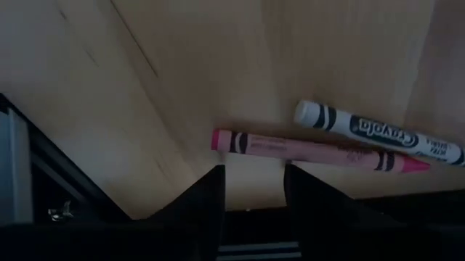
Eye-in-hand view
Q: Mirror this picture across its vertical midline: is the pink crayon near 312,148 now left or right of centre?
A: Left
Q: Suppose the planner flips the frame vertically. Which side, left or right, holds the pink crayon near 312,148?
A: Right
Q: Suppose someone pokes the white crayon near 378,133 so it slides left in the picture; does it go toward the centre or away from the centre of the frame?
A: Toward the centre
